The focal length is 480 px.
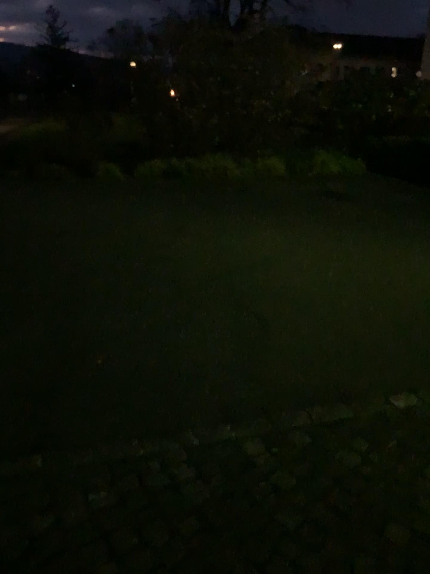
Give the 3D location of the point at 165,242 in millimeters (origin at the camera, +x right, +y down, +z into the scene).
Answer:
(-474, -378, 4711)

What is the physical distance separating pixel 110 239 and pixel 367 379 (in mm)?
3024

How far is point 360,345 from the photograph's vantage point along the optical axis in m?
2.88

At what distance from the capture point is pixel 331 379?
100 inches

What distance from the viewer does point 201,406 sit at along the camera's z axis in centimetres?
232

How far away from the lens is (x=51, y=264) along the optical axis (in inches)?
160

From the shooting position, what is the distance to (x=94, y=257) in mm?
4242

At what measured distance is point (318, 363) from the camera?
2686 millimetres

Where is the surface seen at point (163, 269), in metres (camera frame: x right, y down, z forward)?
(-0.42, -0.10, 4.00)

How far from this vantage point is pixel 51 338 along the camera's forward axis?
2867mm

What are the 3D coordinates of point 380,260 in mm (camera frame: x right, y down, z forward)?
(1506, -186, 4340)

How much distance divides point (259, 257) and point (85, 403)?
238 cm

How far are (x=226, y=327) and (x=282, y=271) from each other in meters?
1.12

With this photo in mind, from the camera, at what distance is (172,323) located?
10.2ft

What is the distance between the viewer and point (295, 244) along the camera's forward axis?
15.3ft

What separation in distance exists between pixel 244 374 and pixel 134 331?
797 mm
